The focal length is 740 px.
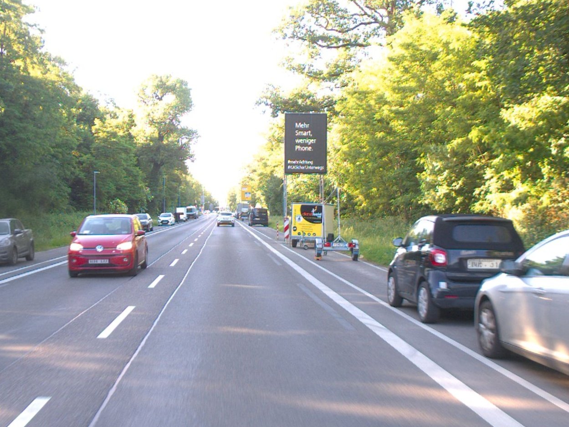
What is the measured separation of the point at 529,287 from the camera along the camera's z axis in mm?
7333

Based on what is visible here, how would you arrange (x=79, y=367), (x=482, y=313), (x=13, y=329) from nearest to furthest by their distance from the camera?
(x=79, y=367) < (x=482, y=313) < (x=13, y=329)

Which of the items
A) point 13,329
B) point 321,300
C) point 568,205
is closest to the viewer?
point 13,329

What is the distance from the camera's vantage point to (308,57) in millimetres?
56511

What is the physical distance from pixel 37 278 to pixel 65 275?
0.71 metres

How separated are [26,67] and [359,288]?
40671 mm

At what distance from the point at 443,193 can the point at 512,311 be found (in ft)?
82.9

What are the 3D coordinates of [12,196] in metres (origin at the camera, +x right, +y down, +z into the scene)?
(-8.13, -0.48, 21.57)

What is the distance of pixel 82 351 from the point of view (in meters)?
7.85

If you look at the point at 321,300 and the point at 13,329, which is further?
the point at 321,300

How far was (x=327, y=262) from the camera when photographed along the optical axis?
23.2 metres

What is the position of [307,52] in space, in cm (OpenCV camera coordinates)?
(178, -1174, 5651)

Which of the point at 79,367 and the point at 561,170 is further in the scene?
the point at 561,170

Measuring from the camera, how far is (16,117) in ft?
166

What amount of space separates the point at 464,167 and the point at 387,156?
6940mm

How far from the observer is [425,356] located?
821 centimetres

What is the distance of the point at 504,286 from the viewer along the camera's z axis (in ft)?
26.2

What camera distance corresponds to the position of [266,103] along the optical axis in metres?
55.9

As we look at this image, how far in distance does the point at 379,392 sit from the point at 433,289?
4563 millimetres

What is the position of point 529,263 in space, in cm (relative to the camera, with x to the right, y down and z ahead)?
(251, 49, 772)

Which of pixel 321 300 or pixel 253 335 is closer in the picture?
pixel 253 335

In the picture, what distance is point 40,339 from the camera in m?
8.61

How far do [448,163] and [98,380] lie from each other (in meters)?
27.4
